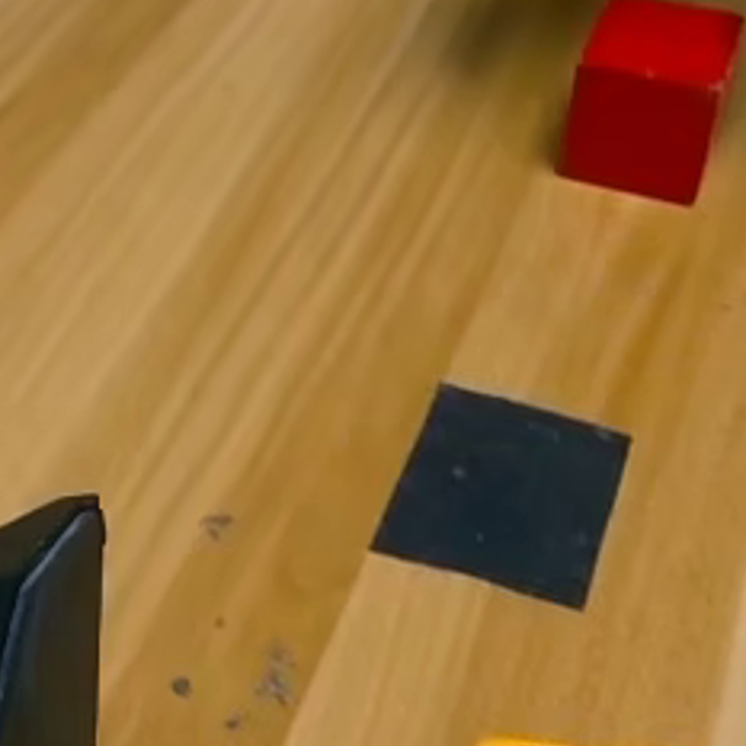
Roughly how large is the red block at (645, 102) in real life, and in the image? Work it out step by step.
Physical span ≈ 5.4 cm
Edge pixels: (624, 191), (671, 2)
Apparent span = sqrt((671 - 624)^2 + (191 - 2)^2) = 195 px
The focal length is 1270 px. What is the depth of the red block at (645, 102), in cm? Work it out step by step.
Depth = focal length * physical span / apparent span = 1270 * 5.4 / 195 = 35.2 cm
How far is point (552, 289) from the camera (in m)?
0.34
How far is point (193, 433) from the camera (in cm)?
30.9
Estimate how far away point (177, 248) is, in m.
0.35
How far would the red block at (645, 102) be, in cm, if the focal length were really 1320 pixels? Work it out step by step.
Depth = focal length * physical span / apparent span = 1320 * 5.4 / 195 = 36.6 cm
